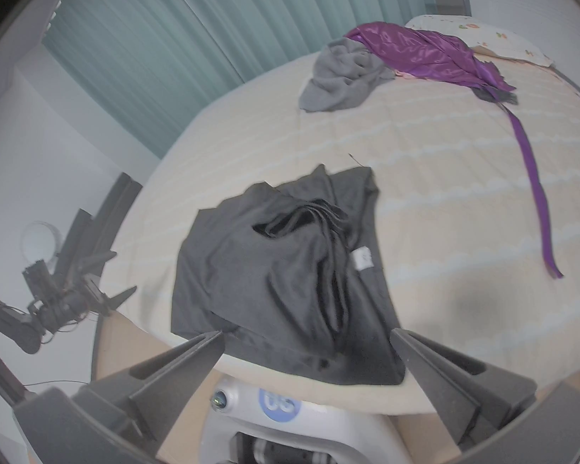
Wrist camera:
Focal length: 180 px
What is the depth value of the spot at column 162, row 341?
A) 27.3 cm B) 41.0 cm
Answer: A
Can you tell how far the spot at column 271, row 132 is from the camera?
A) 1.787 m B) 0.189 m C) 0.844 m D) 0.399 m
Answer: D
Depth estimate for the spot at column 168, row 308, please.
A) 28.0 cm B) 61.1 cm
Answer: A
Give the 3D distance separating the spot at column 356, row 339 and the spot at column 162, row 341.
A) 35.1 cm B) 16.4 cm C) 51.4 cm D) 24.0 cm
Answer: A
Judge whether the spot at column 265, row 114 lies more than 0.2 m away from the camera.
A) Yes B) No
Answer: A
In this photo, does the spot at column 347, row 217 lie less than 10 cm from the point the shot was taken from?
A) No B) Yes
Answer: A
